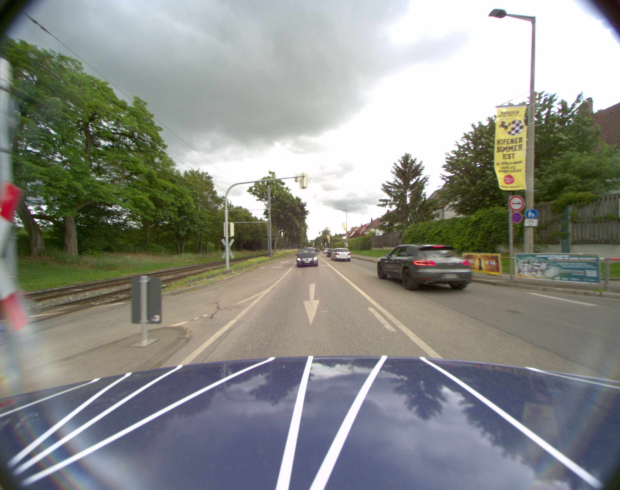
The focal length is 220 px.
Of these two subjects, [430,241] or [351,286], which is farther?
[430,241]

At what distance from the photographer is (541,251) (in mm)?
11059

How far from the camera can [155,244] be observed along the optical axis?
93.2 ft

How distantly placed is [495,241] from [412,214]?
1764 cm

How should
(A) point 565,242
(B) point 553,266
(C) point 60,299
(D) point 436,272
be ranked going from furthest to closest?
(A) point 565,242, (C) point 60,299, (B) point 553,266, (D) point 436,272

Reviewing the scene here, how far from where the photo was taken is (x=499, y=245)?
1347 cm

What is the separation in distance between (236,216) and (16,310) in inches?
1838

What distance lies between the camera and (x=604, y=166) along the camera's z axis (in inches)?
460

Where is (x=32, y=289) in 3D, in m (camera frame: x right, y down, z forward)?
(-13.45, 2.01, 10.51)

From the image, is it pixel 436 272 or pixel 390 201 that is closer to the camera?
pixel 436 272

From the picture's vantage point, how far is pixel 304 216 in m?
45.5

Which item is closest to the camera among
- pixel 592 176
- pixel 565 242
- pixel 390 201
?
pixel 565 242

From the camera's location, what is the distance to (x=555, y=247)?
34.2 ft

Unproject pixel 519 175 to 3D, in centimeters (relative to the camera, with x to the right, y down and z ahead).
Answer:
(923, -317, 963)

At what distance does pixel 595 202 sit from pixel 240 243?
224 ft

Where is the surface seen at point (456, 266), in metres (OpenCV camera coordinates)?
(3.72, 0.49, 5.59)

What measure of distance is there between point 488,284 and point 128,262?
2342 centimetres

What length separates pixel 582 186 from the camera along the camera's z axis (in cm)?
1197

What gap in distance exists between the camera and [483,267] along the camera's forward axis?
5.54 m

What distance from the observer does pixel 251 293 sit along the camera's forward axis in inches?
324

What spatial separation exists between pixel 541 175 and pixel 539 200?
142 inches

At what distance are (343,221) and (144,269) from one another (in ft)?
144

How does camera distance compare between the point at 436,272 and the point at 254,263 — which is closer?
the point at 436,272
